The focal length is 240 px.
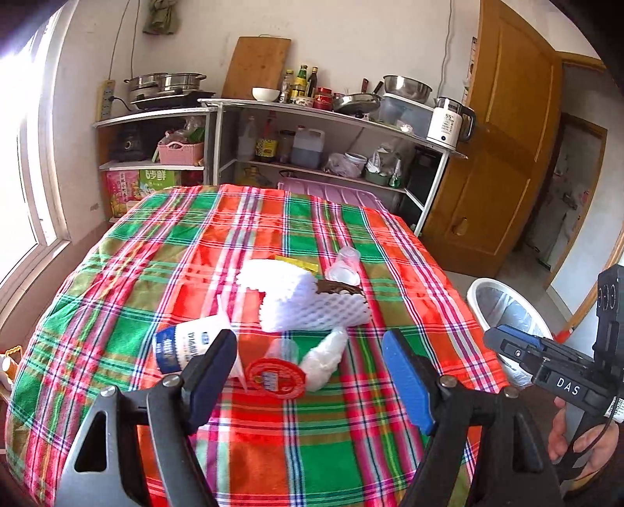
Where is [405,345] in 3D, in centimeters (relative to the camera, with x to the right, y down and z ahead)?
(4.2, 3.4, 9.6)

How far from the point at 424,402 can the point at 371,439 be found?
12.9 centimetres

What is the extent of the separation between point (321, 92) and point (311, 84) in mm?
77

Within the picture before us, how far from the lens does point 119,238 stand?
286 millimetres

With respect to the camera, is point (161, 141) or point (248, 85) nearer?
point (161, 141)

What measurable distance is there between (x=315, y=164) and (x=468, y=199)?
0.89m

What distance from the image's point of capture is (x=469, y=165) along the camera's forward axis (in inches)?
38.78

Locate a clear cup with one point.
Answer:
[345,265]

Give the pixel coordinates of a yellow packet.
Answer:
(296,263)

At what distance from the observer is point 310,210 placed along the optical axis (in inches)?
17.95

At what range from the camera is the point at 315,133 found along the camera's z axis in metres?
1.10

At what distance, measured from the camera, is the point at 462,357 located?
0.774ft

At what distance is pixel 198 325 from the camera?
0.16 meters

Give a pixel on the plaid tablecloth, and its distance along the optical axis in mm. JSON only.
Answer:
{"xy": [242, 448], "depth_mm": 132}

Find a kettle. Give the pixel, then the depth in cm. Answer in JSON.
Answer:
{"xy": [448, 121], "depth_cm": 75.4}

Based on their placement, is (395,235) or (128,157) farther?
(128,157)

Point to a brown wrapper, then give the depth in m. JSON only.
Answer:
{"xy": [337, 288], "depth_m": 0.261}

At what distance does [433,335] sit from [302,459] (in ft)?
0.68

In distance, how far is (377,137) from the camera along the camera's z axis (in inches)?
48.07

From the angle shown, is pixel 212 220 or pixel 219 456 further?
pixel 212 220

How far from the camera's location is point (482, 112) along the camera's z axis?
790 millimetres

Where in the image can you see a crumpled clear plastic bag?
(323, 357)

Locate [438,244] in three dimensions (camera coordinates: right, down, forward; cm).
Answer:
(77.8, -14.2, 128.9)
